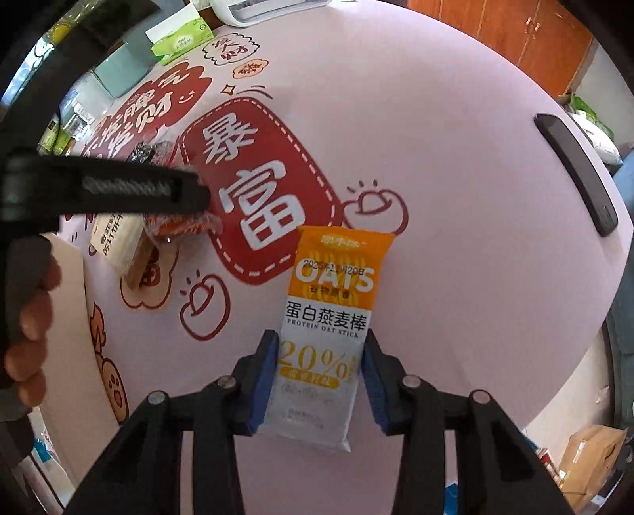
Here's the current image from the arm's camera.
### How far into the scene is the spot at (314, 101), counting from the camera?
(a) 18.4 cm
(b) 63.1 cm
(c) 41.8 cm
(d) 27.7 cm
(a) 18.4 cm

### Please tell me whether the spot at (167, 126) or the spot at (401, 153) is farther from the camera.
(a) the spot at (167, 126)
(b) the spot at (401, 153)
(a) the spot at (167, 126)

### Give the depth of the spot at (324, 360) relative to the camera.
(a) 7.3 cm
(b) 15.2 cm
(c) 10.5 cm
(c) 10.5 cm

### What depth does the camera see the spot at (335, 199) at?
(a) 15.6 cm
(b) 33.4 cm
(a) 15.6 cm

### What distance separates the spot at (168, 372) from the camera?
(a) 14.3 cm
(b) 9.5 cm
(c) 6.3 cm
(a) 14.3 cm

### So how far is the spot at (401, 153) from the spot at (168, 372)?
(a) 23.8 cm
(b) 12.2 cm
(a) 23.8 cm

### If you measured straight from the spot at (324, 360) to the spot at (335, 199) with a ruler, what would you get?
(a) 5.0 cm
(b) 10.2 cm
(b) 10.2 cm

